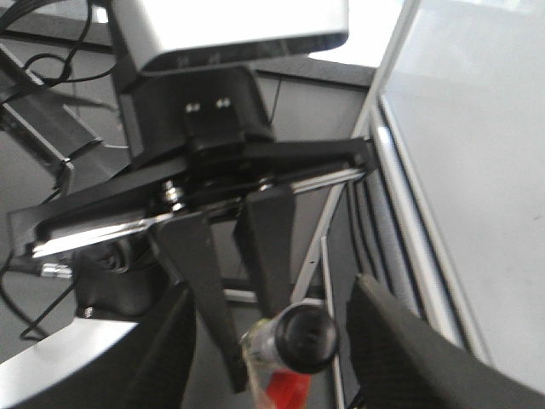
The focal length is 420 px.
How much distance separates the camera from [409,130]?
0.627 m

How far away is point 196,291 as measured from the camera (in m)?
0.158

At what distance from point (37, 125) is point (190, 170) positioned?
10.19 inches

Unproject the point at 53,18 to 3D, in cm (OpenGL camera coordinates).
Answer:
(-37.1, 29.5, -70.1)

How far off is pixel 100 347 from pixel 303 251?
770 millimetres

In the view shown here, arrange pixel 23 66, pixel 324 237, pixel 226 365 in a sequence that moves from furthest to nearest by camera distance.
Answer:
1. pixel 324 237
2. pixel 23 66
3. pixel 226 365

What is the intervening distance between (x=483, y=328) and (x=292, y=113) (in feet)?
1.919

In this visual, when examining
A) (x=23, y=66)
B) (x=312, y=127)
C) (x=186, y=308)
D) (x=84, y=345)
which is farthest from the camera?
(x=312, y=127)

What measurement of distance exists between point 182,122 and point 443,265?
15.51 inches

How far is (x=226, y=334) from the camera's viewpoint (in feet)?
0.523

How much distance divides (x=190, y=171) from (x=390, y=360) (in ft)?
0.351

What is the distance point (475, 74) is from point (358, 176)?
0.349 meters

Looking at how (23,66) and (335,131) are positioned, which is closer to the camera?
(23,66)

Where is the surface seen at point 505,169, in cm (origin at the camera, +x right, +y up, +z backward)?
(21.7, 2.4, -39.8)

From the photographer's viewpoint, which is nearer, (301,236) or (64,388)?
(64,388)

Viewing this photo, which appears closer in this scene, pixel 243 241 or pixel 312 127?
pixel 243 241

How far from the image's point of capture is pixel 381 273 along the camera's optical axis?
646 millimetres

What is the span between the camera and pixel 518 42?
0.408 meters

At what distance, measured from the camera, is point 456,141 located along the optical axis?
493 millimetres

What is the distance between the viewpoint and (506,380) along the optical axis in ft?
0.220

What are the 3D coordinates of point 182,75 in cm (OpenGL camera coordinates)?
(-3.8, 4.9, -17.1)

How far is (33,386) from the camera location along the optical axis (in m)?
0.391

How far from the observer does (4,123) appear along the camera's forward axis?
37.1cm
